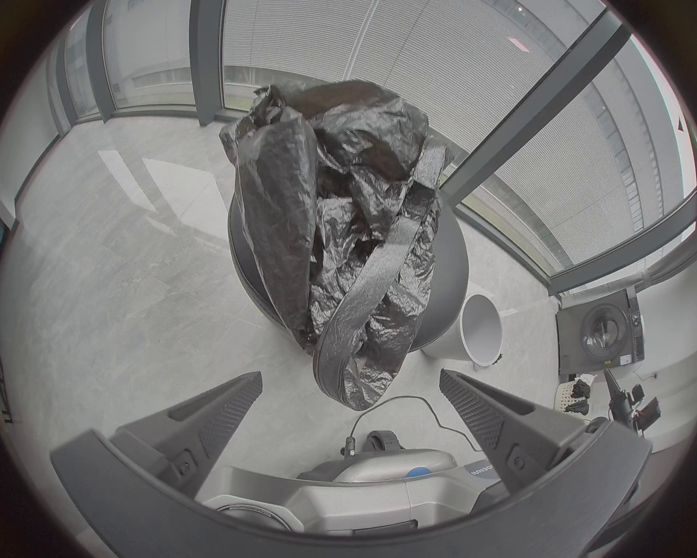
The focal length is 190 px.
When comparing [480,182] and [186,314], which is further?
[480,182]

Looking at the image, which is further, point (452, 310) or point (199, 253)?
point (199, 253)

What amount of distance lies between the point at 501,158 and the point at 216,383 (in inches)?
53.14

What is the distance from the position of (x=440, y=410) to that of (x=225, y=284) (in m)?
0.913

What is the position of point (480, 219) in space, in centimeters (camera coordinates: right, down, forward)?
(85.3, -39.0, 103.7)

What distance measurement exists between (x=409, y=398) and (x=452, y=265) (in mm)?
589

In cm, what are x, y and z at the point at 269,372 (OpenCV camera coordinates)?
(-23.5, 27.4, 49.9)

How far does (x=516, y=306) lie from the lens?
983mm

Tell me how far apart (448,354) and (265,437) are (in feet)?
2.035

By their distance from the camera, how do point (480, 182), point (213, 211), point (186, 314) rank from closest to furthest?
point (186, 314)
point (213, 211)
point (480, 182)

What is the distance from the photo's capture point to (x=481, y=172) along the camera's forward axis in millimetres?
684

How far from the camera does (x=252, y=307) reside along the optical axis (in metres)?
0.544

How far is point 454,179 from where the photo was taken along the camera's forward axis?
79.0 cm

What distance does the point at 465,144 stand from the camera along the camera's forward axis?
69.6cm

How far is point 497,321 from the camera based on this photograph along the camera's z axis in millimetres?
530

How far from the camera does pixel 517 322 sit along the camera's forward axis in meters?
0.944

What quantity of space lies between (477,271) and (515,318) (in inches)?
17.73

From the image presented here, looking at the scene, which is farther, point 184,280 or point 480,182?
point 480,182

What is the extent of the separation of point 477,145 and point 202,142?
135.7cm

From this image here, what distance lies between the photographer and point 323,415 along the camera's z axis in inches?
19.75

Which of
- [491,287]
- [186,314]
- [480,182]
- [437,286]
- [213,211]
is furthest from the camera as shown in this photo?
[491,287]

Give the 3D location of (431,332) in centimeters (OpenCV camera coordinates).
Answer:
(8.7, 5.6, 18.7)

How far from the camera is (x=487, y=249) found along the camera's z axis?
3.377ft
